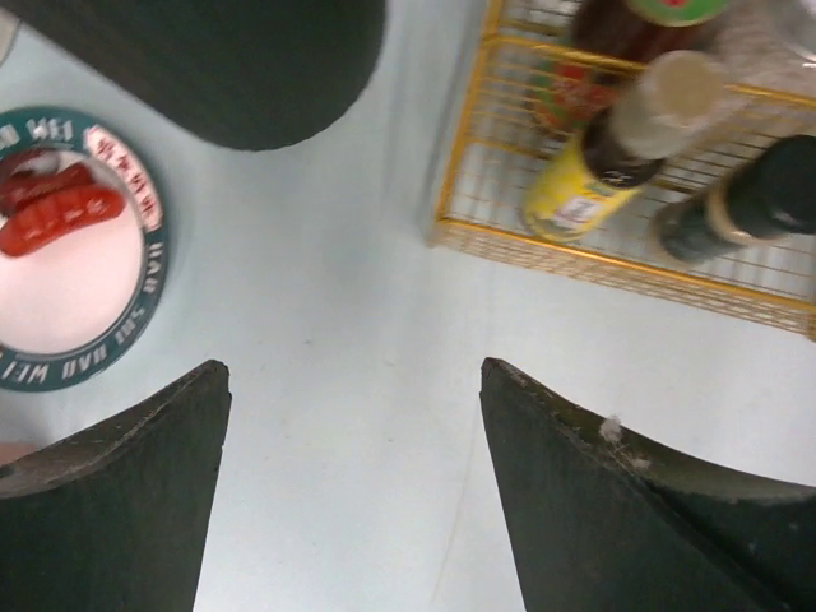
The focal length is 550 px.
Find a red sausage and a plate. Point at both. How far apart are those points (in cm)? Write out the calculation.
Red sausage: at (75, 207), depth ≈ 37.0 cm
Plate: at (35, 315), depth ≈ 39.8 cm
Gap across the image ≈ 8.6 cm
Depth gap = 39.8 - 37.0 = 2.8 cm
Straight-line distance = √(gap across the image² + depth gap²) = √(8.6² + 2.8²) = 9.0 cm
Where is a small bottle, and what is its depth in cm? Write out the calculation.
Pixel: (782, 196)
Edges: (734, 172), (772, 243)
Size in pixels = √((772 - 734)² + (243 - 172)²) = 81 px
True size ≈ 3.4 cm
Depth = focal length × true size / size in pixels = 550 × 3.4 / 81 = 23.1 cm
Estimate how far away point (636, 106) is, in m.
0.185
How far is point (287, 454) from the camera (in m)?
0.381
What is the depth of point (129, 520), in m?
0.084
